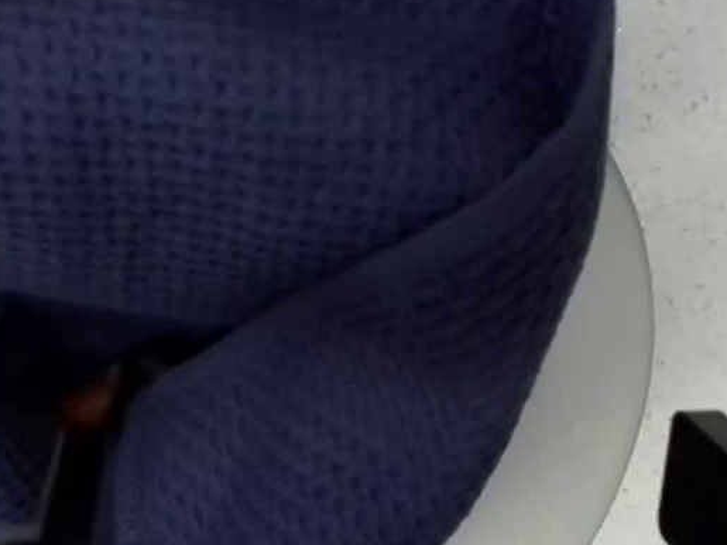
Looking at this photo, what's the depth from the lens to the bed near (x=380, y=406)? I can't spot any bed.
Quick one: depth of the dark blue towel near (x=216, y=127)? Around 15.8 centimeters
